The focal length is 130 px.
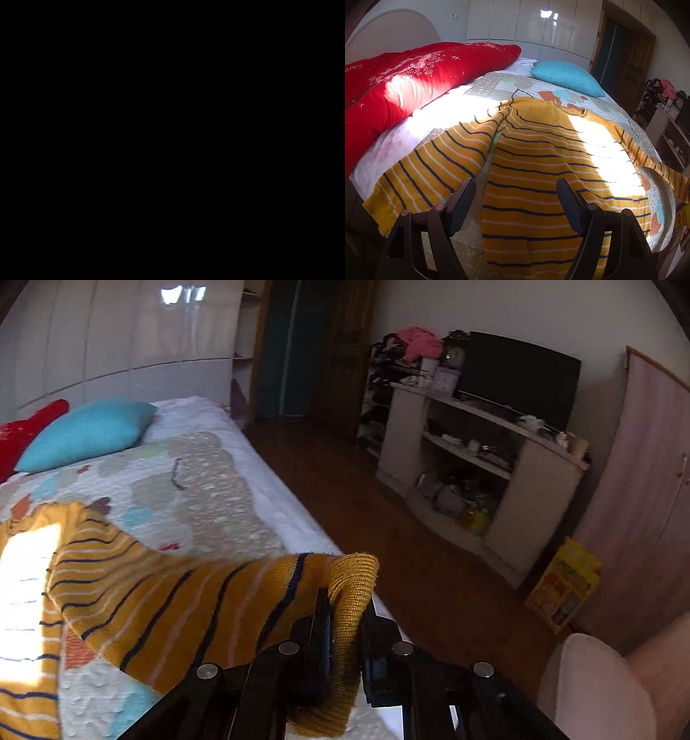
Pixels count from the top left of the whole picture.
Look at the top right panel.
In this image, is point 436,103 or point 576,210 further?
point 436,103

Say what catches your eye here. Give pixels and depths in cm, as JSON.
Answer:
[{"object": "bed", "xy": [479, 86], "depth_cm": 49.0}]

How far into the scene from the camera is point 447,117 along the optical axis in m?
0.33

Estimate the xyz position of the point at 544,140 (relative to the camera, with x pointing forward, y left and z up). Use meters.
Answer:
(0.296, -0.064, 0.009)

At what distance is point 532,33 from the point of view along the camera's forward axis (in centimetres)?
150.3

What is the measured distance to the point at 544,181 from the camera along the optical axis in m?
0.22

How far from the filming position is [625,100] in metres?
1.97

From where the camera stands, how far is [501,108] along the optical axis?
14.61 inches

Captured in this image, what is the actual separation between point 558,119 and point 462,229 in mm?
364

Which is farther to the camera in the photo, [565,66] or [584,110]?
[565,66]

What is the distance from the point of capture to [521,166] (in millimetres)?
243

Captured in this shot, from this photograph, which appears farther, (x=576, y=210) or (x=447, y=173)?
(x=447, y=173)

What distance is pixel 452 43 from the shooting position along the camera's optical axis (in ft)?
2.29

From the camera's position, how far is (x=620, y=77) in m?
2.07

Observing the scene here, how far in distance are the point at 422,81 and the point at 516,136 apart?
341mm

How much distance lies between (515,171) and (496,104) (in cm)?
22.4

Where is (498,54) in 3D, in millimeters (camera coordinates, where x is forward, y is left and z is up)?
(672, 105, 550)

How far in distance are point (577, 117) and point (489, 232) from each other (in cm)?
40.7
